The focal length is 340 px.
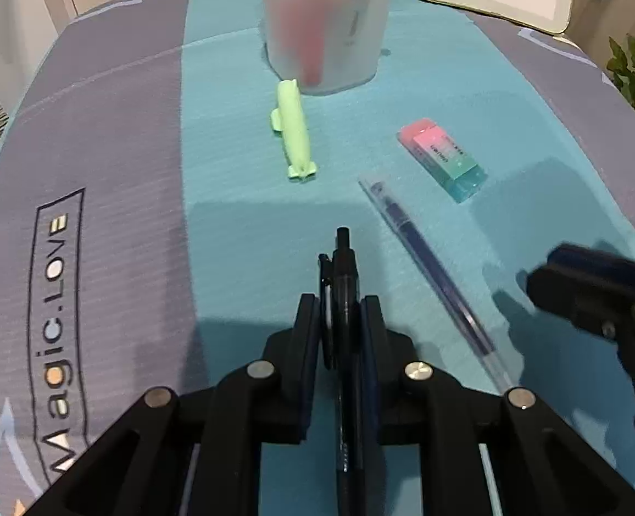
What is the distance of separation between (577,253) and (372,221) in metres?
0.09

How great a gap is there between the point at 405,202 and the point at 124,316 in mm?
138

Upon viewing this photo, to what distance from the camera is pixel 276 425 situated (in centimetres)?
7.1

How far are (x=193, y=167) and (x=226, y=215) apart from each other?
36 millimetres

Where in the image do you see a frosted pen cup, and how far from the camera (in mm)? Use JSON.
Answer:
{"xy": [325, 10], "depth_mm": 130}

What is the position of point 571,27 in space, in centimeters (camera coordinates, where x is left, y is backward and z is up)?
(-66.8, -53.8, 59.4)

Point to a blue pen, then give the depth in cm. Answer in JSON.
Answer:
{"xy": [429, 268], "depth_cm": 13.9}

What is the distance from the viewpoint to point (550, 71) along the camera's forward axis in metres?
0.21

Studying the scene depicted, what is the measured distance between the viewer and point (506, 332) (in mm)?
127

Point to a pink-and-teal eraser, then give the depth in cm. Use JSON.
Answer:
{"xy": [444, 159], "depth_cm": 15.1}

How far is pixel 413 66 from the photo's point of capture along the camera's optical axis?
0.20m

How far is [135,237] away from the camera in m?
0.14

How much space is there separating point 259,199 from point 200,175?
3.5 centimetres

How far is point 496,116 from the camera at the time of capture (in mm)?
179

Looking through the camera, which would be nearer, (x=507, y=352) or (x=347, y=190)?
(x=507, y=352)

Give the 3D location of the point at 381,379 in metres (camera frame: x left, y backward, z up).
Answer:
(-0.015, -0.080, -0.031)

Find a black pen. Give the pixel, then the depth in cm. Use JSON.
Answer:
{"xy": [341, 258], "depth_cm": 12.8}

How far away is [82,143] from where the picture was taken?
167 millimetres

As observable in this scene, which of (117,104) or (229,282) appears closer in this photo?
(229,282)

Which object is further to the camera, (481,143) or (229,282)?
(481,143)

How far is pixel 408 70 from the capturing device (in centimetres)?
19.4
